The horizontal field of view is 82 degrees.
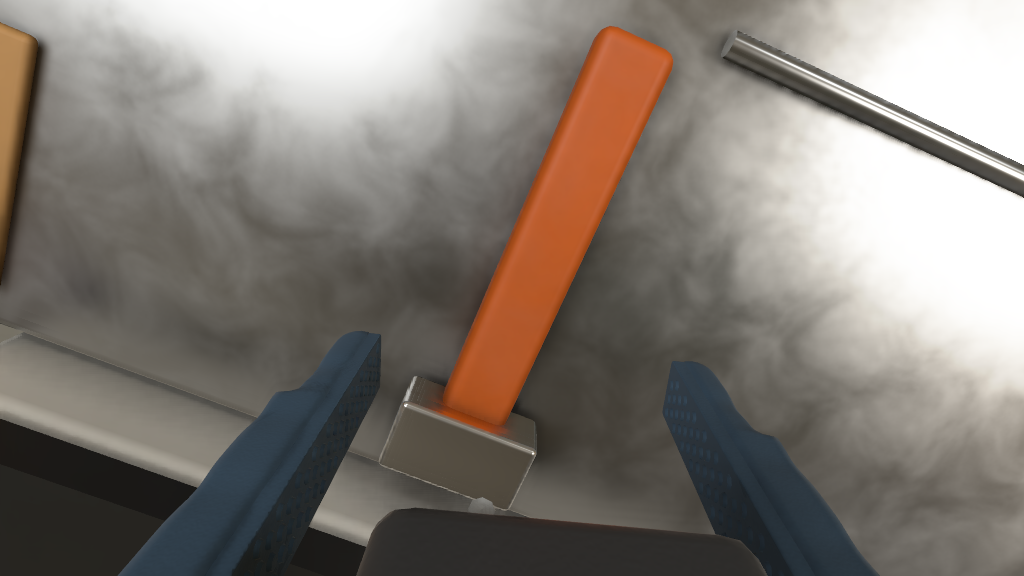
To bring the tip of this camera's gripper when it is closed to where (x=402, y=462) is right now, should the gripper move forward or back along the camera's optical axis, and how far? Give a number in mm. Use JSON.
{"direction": "forward", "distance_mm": 201}

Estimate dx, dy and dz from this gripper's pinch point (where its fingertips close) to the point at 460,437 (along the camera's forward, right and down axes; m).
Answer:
(0.195, -0.035, 0.067)

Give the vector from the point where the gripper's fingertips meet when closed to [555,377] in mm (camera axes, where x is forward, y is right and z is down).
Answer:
(239, 27, 37)

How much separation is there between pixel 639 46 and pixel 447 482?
0.28 m

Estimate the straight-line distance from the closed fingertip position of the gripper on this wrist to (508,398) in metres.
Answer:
0.21

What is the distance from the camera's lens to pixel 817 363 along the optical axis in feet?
1.31

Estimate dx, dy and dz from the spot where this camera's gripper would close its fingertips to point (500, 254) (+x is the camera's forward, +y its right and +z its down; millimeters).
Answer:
(214, -11, -46)

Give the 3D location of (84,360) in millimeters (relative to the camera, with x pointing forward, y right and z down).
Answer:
(411, -298, 51)

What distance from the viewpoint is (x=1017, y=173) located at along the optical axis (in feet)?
1.13

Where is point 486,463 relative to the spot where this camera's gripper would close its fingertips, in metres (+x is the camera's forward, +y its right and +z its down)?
(0.200, -0.019, 0.085)

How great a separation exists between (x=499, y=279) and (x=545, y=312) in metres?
0.03

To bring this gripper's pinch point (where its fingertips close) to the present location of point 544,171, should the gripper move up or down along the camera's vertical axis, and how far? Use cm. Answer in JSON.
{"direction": "up", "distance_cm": 8.9}

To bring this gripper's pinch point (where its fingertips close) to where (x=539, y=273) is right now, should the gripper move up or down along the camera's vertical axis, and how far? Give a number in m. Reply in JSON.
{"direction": "up", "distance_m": 0.033}

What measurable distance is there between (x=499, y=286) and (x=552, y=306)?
34mm

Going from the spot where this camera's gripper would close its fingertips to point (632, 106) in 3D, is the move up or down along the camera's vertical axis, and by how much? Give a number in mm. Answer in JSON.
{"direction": "up", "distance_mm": 121}

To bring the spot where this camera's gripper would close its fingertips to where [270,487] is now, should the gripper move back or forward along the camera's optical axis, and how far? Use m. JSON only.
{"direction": "back", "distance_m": 0.069}

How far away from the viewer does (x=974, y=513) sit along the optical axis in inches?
16.99

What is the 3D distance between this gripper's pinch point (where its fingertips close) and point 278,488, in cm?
8.1

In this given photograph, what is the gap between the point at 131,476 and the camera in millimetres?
339

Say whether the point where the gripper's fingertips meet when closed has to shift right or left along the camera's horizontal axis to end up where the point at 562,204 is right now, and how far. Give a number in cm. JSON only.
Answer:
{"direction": "right", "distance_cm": 2.5}
